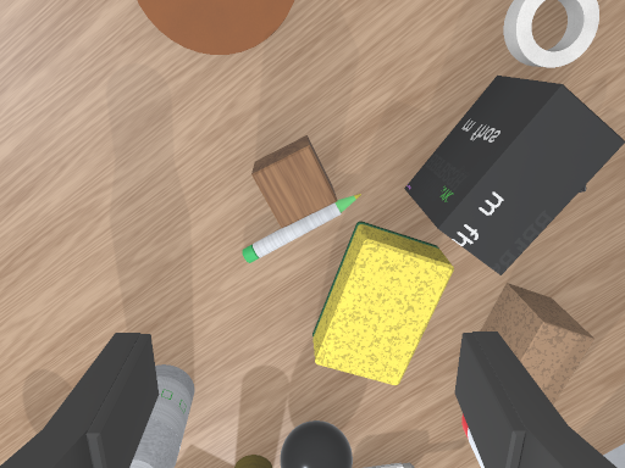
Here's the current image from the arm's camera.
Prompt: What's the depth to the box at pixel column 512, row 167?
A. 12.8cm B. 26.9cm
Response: B. 26.9cm

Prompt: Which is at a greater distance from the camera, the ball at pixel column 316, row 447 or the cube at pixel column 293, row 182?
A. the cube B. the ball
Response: B. the ball

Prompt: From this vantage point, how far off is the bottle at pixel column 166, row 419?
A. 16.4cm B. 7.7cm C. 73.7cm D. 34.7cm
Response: D. 34.7cm

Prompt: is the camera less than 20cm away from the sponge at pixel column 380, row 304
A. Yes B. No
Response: B. No

